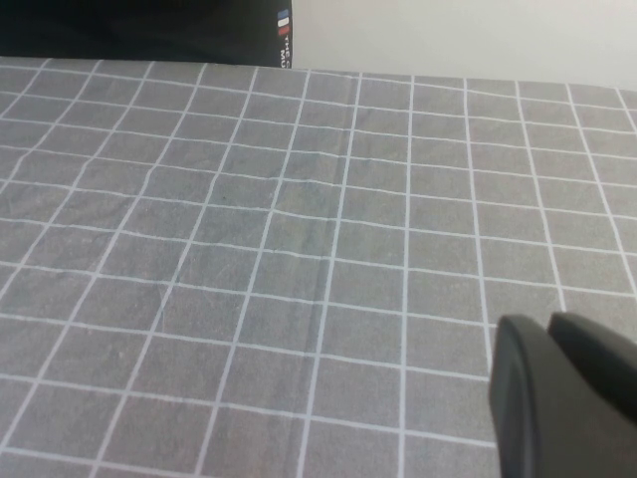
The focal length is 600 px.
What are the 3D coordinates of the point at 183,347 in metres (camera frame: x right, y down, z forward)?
(-0.080, 0.065, 0.382)

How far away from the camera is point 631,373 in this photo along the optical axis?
93 millimetres

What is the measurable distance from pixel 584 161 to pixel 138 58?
492 millimetres

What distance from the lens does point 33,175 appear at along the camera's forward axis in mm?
505

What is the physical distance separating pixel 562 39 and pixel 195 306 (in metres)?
0.59

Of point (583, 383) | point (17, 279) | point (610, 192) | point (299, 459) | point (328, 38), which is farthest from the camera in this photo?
point (328, 38)

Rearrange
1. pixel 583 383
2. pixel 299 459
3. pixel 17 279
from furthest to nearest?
pixel 17 279 > pixel 299 459 > pixel 583 383

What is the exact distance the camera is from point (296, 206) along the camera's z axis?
488mm

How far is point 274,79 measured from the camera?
64.8cm

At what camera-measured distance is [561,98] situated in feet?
2.15

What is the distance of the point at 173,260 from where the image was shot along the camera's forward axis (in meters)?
0.44

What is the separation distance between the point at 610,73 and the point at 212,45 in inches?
19.74

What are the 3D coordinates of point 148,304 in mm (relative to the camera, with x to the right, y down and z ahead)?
(-109, 40, 407)

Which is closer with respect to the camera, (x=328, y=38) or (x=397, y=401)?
(x=397, y=401)

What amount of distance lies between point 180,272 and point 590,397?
366 mm

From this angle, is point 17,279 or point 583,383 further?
point 17,279

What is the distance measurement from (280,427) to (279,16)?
486 millimetres

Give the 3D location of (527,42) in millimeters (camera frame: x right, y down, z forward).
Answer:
(269, -252, 750)

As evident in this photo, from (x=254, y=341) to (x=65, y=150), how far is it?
272 mm

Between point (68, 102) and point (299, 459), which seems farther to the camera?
point (68, 102)

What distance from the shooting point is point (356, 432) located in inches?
13.57

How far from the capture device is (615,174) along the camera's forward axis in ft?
1.81

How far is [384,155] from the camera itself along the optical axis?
0.55 m
